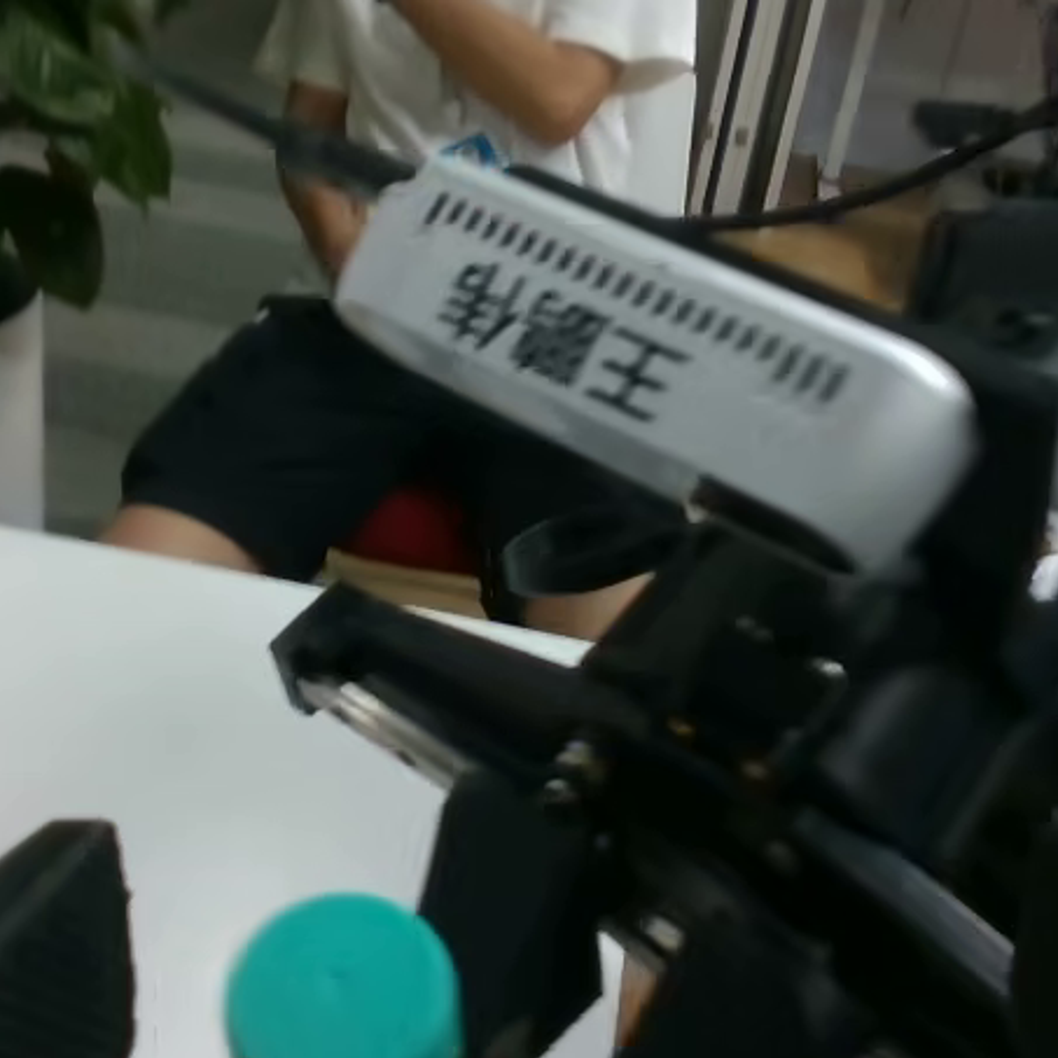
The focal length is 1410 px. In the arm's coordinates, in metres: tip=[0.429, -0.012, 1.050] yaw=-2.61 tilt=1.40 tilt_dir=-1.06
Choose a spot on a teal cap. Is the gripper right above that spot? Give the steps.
Teal cap: at (311, 970)
Where the gripper would land: below the image
Error right in the image: about -0.023 m
Error up in the image: about -0.007 m (measured in the arm's xy plane; from this camera angle, the point appears above the landing spot)
Image right, in the arm's axes = (cos(yaw), sin(yaw)) = (cos(-2.61), sin(-2.61)) = (-0.862, -0.507)
Image up, in the arm's axes = (-sin(yaw), cos(yaw)) = (0.507, -0.862)
Move = error right * image right + error up * image up = -0.023 * (-0.862, -0.507) + (-0.007) * (0.507, -0.862) = (0.016, 0.018) m
New position = tip + move = (0.429, -0.012) + (0.016, 0.018) = (0.445, 0.006) m
Length of the move = sqrt(0.016^2 + 0.018^2) = 0.024 m
Lined up (within 0.02 m)? 0.024 >= 0.02, so no
